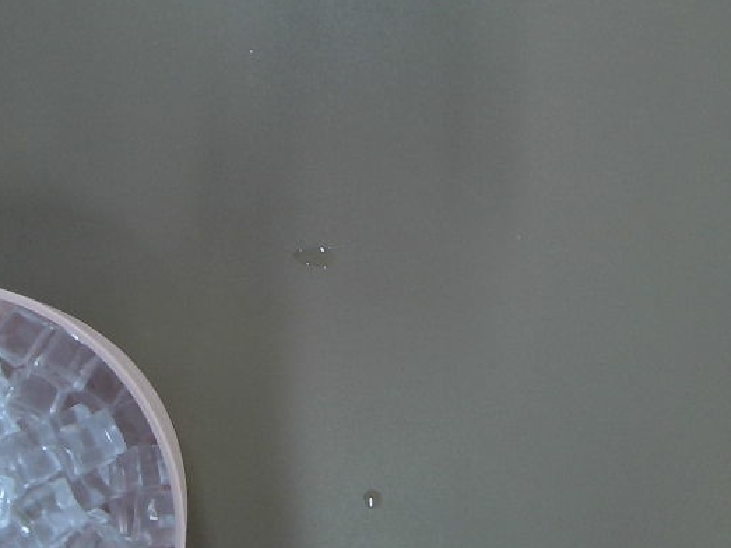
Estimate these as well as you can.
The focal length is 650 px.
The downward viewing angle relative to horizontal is 88 degrees.
